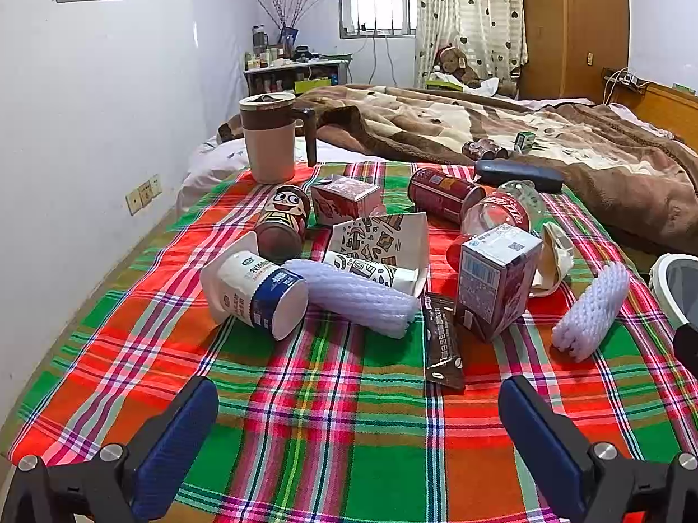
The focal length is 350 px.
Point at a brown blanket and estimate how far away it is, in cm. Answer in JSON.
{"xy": [651, 204], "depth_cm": 63.7}
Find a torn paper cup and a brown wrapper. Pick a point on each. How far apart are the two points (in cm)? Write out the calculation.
Torn paper cup: at (390, 247), depth ≈ 29.9 cm
Brown wrapper: at (442, 353), depth ≈ 22.6 cm
Offset across the image ≈ 8.4 cm
Depth offset = 29.9 − 22.6 = 7.3 cm
Straight-line distance = √(offset across the image² + depth offset²) = √(8.4² + 7.3²) = 11.1 cm
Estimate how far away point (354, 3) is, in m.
2.12
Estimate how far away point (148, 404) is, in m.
0.19
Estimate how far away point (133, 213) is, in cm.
122.5
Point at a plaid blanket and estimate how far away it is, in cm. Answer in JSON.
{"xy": [349, 484], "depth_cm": 15.8}
